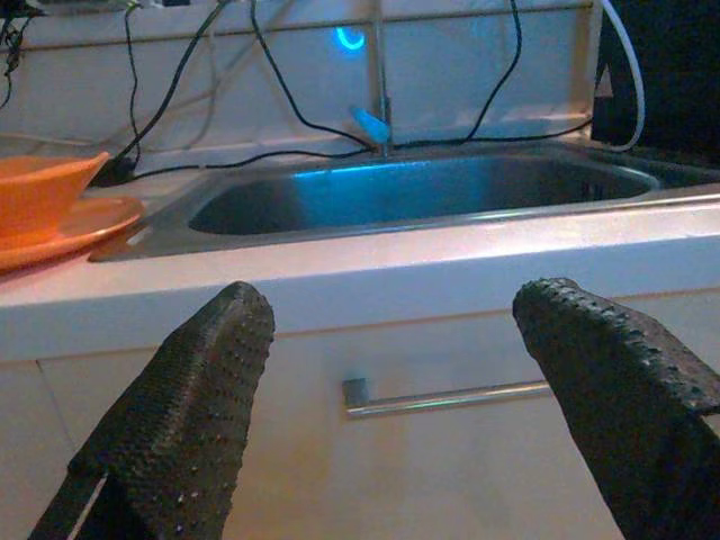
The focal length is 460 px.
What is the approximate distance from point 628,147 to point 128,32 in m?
0.68

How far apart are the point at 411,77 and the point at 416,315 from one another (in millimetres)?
543

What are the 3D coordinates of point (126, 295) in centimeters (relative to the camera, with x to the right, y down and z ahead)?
(-13.5, 1.3, 26.1)

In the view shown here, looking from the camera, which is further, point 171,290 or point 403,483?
point 403,483

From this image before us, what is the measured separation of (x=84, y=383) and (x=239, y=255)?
121 millimetres

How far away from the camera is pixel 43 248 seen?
0.963ft

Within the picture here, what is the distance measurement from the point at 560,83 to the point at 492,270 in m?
0.60

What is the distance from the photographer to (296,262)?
0.926 feet

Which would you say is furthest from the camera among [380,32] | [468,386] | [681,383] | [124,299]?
[380,32]

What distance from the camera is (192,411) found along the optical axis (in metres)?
0.07

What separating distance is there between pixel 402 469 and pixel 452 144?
54.9cm

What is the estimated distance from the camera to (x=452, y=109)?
0.73 metres

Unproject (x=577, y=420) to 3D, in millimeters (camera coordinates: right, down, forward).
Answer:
(39, 26, 82)

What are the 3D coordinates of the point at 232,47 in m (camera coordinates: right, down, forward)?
(-0.188, -0.325, 0.654)

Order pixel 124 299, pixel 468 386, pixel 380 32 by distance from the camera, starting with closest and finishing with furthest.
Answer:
pixel 124 299
pixel 468 386
pixel 380 32

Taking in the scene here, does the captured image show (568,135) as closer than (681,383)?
No

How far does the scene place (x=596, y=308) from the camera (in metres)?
0.08

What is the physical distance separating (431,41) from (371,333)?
56.4 centimetres

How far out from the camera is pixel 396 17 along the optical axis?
0.65 m

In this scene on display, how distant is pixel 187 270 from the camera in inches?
11.32

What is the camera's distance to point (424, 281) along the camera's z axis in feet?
0.87

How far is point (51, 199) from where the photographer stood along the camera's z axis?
32.1 centimetres

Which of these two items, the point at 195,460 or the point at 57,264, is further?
the point at 57,264
